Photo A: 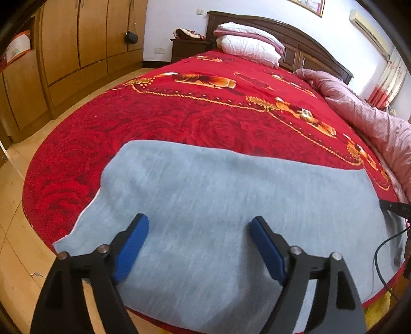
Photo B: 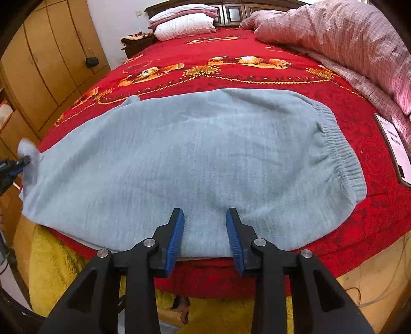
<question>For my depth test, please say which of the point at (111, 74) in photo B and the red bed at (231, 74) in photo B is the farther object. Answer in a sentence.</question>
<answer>Of the point at (111, 74) in photo B and the red bed at (231, 74) in photo B, the more distant from the viewpoint is the point at (111, 74) in photo B.</answer>
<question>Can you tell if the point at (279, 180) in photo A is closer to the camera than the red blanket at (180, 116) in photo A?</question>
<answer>Yes.</answer>
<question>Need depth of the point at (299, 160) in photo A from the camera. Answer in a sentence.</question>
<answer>Looking through the camera, the point at (299, 160) in photo A is about 17.5 centimetres away.</answer>
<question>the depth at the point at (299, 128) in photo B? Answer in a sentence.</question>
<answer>Along the camera's viewing axis, the point at (299, 128) in photo B is 12.2 centimetres out.</answer>
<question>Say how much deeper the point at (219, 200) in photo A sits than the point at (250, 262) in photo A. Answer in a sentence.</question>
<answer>With the point at (250, 262) in photo A set to zero depth, the point at (219, 200) in photo A sits at 2.6 centimetres.</answer>
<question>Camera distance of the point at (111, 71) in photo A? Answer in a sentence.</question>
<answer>The distance from the camera to the point at (111, 71) in photo A is 133.6 centimetres.</answer>
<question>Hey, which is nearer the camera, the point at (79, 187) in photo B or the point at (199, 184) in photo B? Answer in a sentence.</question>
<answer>Between the point at (79, 187) in photo B and the point at (199, 184) in photo B, the one more in the foreground is the point at (199, 184) in photo B.</answer>
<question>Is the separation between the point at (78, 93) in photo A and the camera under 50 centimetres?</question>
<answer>No.</answer>
